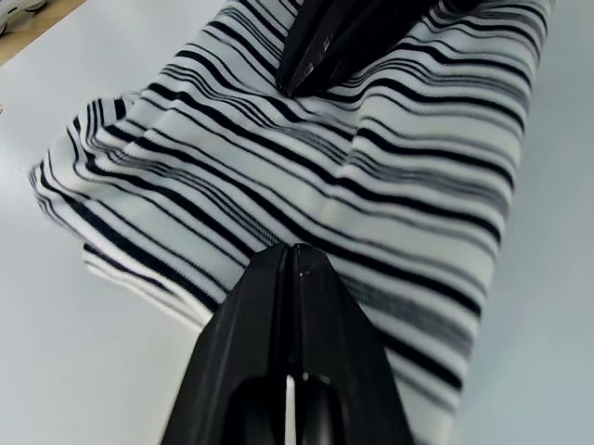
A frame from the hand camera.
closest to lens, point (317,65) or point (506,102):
Point (506,102).
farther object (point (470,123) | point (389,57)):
Point (389,57).
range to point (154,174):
0.119 m.
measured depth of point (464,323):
0.077 m.
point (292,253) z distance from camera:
0.081 m.
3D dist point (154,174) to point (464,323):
0.125 m.
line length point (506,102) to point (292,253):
0.096 m.
